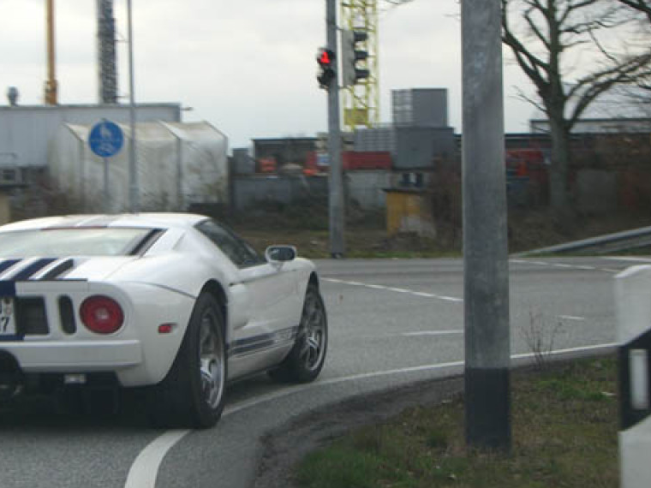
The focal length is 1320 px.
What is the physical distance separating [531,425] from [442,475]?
1499 mm

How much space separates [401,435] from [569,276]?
1342cm

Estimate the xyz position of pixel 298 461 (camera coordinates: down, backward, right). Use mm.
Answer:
(1085, -6585, -134)

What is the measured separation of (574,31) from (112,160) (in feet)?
49.8

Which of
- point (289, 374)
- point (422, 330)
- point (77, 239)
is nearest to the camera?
point (77, 239)

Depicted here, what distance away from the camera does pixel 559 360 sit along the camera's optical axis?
1007 cm

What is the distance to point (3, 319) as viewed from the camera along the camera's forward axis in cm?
718

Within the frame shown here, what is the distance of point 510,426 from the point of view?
6613mm

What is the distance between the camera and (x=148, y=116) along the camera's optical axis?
50.7 m

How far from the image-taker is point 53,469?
257 inches

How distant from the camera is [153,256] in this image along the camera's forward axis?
777 centimetres

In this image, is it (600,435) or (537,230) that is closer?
(600,435)

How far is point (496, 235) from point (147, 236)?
8.18ft

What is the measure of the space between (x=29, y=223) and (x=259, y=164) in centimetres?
4118

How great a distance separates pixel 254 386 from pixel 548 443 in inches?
130

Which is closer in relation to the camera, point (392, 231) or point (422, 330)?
point (422, 330)

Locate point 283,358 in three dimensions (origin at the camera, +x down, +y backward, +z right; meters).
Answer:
(0.81, -9.38, -0.30)

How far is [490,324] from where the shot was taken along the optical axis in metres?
6.51

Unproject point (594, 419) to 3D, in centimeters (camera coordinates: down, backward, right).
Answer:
(100, -759, 154)

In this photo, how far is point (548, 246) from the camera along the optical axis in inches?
1449

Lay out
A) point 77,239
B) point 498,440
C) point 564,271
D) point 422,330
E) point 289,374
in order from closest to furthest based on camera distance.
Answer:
point 498,440, point 77,239, point 289,374, point 422,330, point 564,271

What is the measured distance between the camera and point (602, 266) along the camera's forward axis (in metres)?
22.5
